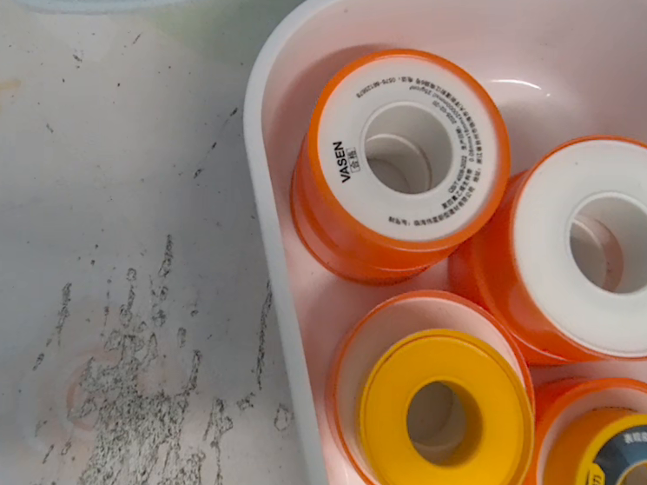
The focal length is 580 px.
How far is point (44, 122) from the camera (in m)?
0.256
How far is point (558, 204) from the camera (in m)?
0.197
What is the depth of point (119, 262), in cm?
24.3
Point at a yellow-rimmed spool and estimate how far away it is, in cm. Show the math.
Location: (446, 401)
Edge pixels: (358, 425), (532, 425)
Size in pixels = 532 - 358 = 174 px
Actual size ~ 5.8 cm
Depth = focal length * actual size / size in pixels = 580 * 5.8 / 174 = 19.3 cm
